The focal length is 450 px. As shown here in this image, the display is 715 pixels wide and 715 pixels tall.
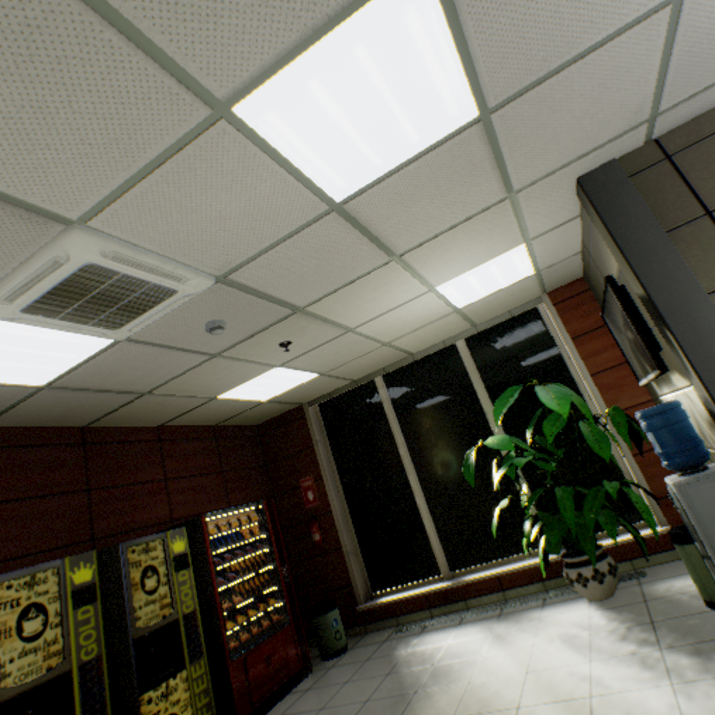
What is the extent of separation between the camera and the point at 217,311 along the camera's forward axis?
3.57 meters

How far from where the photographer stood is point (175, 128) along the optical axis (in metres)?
1.89

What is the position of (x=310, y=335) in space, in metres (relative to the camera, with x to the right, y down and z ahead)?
(-0.49, -0.25, 4.68)

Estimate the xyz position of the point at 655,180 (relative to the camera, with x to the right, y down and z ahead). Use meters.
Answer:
(2.14, -1.28, 3.13)

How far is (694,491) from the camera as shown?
3.14m

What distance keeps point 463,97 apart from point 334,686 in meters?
5.53

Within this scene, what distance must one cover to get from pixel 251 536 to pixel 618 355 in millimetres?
4996

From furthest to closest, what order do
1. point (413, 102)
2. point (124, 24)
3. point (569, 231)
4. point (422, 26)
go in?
point (569, 231), point (413, 102), point (422, 26), point (124, 24)

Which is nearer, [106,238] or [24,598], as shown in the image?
[106,238]

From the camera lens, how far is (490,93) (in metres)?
2.25

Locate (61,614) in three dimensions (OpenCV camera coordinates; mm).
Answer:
(-2269, 1941, 3647)

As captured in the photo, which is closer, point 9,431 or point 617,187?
point 617,187

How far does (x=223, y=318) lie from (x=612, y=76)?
10.3 ft

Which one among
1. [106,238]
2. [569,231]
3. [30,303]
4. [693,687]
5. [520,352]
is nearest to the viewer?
[106,238]

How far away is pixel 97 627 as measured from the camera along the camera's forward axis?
12.5 ft

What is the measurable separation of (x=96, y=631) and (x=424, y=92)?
4.54 m

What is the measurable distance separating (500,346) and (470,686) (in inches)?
152

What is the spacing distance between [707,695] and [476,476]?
3527 millimetres

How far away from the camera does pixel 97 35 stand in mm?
1454

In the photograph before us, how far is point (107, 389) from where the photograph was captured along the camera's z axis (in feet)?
14.2

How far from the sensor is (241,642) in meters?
4.96

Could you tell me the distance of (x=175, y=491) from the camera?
5864mm

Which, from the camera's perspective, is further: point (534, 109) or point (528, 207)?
point (528, 207)
